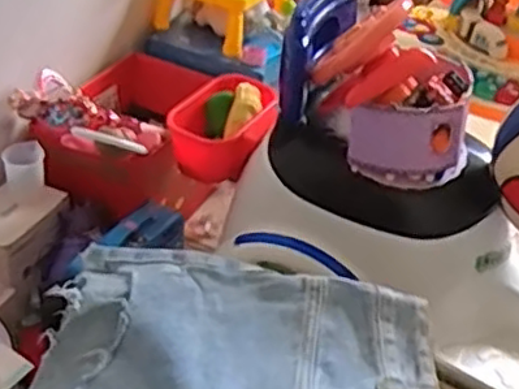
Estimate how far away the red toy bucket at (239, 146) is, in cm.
109.7
